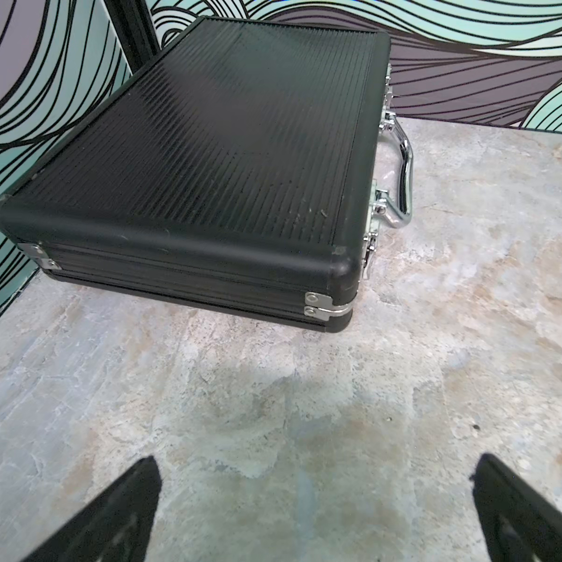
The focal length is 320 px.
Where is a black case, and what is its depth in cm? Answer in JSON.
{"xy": [201, 195], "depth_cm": 19.1}
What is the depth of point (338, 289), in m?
0.168
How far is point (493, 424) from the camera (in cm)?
17.5
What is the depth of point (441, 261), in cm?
23.7
